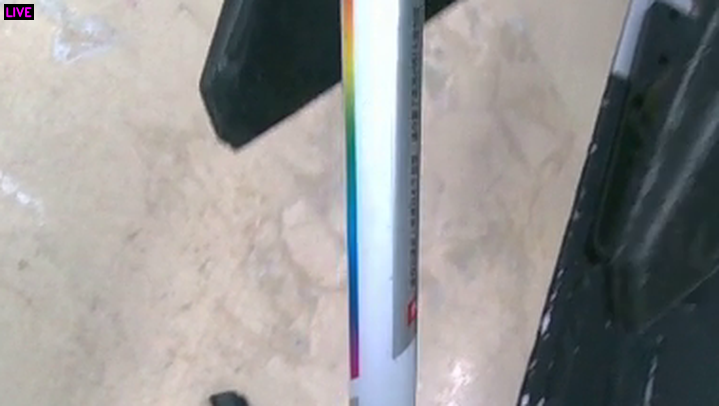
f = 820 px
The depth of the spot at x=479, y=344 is 37.5 cm.
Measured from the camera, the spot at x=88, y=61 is 38.3 cm away.
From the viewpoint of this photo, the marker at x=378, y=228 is 11.5 cm away.
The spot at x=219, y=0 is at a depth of 42.1 cm.
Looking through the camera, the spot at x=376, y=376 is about 11.8 cm away.
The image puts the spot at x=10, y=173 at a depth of 34.8 cm.
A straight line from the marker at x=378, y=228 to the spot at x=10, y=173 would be 27.4 cm long.
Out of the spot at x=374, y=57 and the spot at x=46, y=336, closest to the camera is the spot at x=374, y=57.
